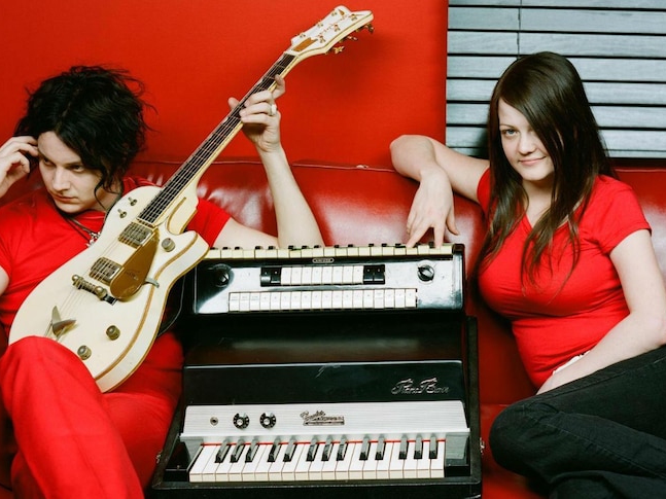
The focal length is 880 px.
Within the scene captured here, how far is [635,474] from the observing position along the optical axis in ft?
5.39

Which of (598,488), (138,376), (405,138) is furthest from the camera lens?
(405,138)

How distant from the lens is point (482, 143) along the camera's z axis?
2.60 metres

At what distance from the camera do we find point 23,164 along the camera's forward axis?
2075mm

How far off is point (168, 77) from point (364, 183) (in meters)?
0.77

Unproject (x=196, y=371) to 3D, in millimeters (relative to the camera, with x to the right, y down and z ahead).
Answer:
(-269, 241, 1739)

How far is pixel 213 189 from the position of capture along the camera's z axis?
238 cm

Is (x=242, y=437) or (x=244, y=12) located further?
(x=244, y=12)

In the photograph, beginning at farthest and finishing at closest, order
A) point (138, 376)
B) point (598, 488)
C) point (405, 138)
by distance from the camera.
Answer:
point (405, 138)
point (138, 376)
point (598, 488)

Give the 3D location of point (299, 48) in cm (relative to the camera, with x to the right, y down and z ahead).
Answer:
(-9, -53, 231)

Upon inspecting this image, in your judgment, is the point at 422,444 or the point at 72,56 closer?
the point at 422,444

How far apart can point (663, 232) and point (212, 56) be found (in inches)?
55.8

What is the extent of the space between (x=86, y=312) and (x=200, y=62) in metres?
1.11

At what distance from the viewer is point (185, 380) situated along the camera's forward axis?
1748 millimetres

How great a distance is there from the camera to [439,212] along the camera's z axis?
6.81 feet

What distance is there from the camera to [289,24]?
265 cm

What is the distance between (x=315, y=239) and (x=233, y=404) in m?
0.59

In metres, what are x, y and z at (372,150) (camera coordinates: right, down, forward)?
(0.12, -0.30, 2.70)

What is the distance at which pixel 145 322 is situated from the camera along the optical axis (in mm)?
1845

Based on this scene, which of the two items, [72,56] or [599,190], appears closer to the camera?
[599,190]

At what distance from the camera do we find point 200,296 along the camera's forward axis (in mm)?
1838

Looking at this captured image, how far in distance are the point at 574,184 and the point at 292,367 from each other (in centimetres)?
80

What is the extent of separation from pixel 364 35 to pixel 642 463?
1.54 meters
